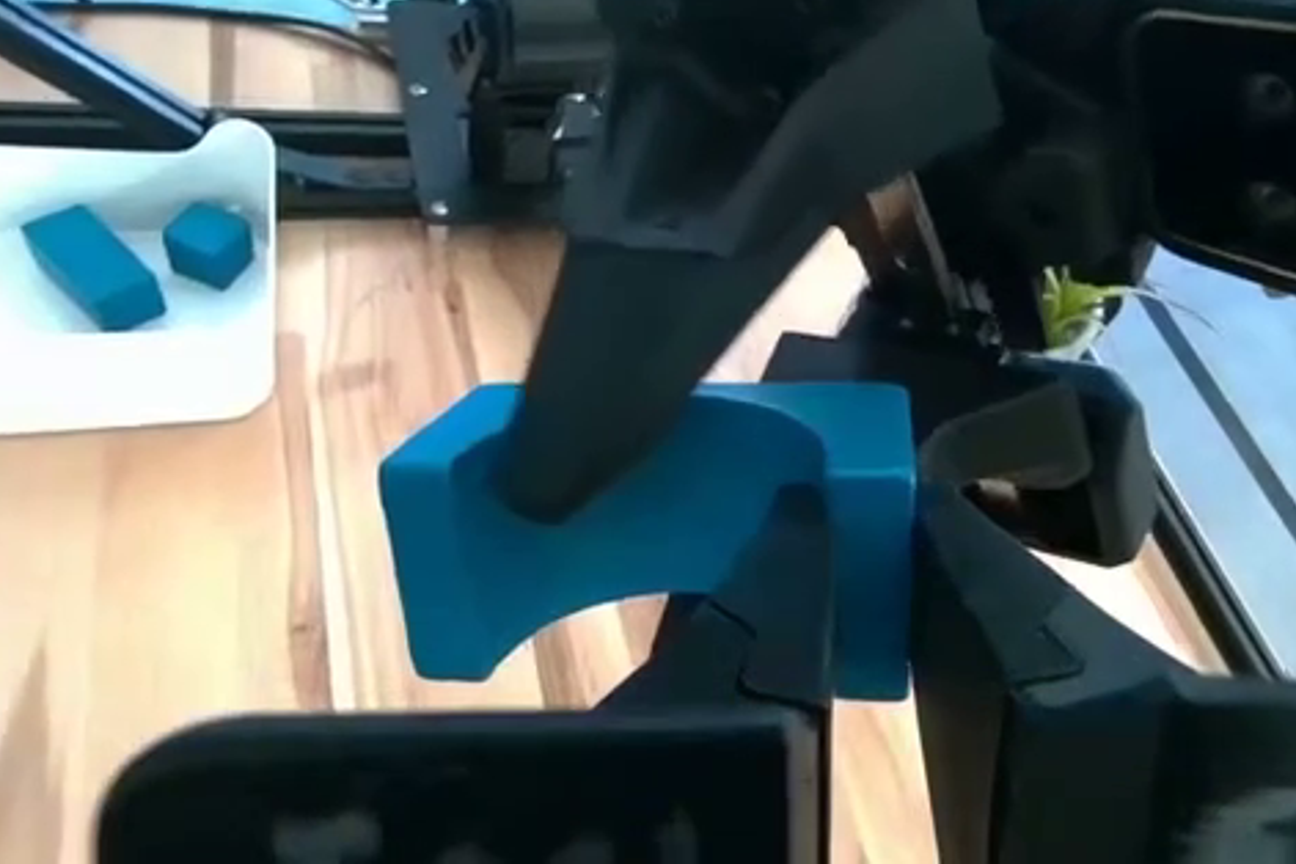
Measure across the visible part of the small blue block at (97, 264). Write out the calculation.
Real size ≈ 3.4 cm
Edges: (67, 295), (119, 243)
Apparent size = √((119 − 67)² + (295 − 243)²) = 74 px
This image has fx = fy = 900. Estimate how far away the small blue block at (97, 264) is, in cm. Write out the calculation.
Depth = focal length × real size ÷ apparent size = 900 × 3.4 ÷ 74 = 41.4 cm
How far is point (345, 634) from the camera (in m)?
0.405
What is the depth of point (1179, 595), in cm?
57.3
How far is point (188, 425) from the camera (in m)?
0.436
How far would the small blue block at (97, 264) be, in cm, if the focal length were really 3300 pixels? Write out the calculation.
Depth = focal length × real size ÷ apparent size = 3300 × 3.4 ÷ 74 = 151.6 cm
